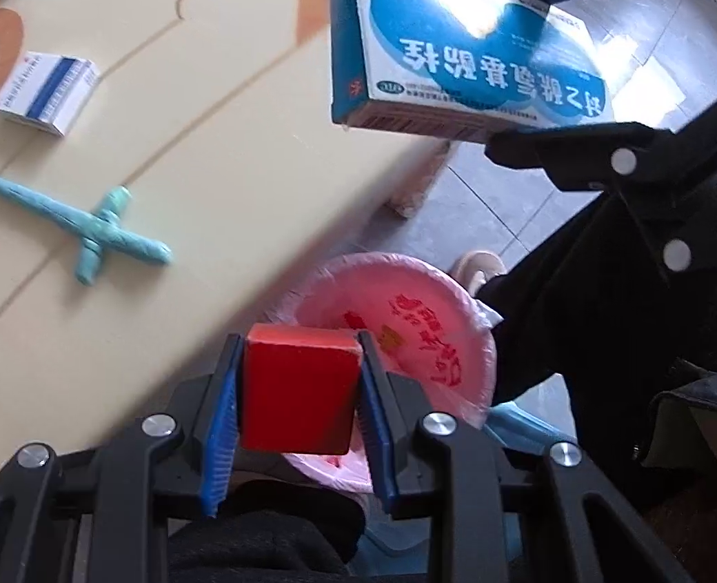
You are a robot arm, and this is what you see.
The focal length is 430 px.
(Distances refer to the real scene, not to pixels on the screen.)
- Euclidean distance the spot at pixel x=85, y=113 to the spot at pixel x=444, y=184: 64.4 cm.
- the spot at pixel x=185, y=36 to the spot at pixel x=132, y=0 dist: 8.8 cm.
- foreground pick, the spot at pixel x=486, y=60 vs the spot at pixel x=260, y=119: The spot at pixel x=486, y=60.
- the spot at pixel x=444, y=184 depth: 77.5 cm.
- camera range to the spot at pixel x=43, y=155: 24.2 cm.
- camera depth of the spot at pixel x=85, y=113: 25.2 cm.
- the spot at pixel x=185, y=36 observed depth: 27.2 cm.
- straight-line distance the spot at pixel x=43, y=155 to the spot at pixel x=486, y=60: 30.8 cm.
